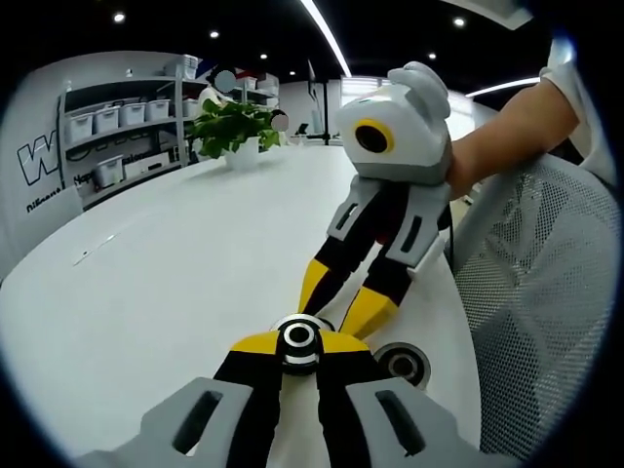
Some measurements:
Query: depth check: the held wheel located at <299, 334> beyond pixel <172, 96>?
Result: no
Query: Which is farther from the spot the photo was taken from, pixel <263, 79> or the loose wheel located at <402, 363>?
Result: pixel <263, 79>
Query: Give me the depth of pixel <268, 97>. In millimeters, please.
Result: 3548 mm
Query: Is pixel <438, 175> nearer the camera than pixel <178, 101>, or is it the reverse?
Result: pixel <438, 175>
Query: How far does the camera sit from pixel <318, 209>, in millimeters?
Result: 366 mm
